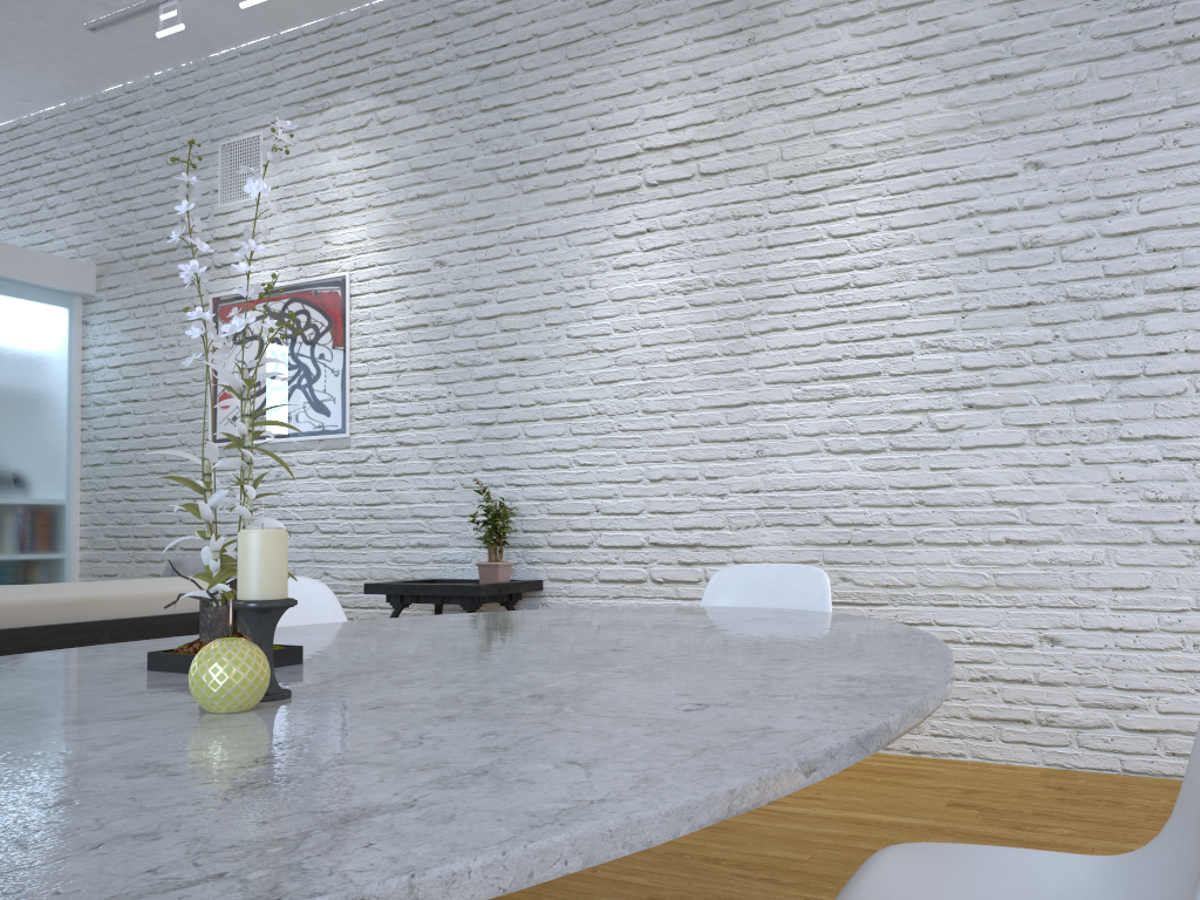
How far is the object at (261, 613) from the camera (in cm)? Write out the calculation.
Edges: (265, 528), (265, 700)
Real size: about 15.1 cm
Size in pixels = 700 - 528 = 172 px
Focal length: about 1040 px
Depth = focal length * real size / size in pixels = 1040 * 15.1 / 172 = 91.3 cm
